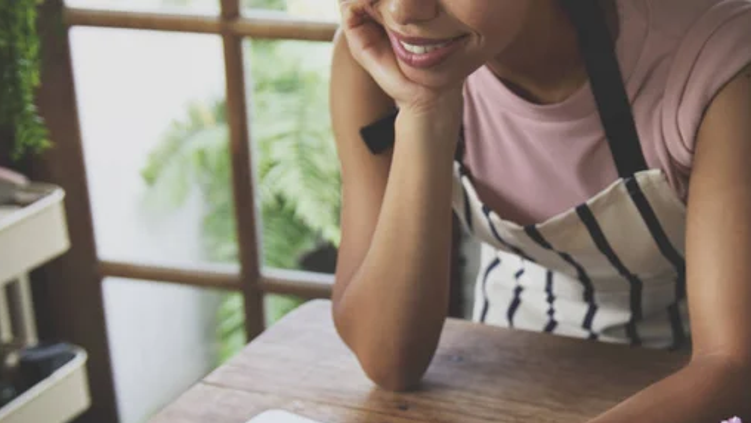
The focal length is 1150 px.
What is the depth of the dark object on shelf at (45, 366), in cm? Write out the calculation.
Opposite edges: (15, 386), (78, 348)
Real size ≈ 12.4 cm
Size in the image = √((78 - 15)² + (386 - 348)²) = 74 px
Distance from the camera = focal length · real size / size in the image = 1150 · 12.4 / 74 = 192.7 cm
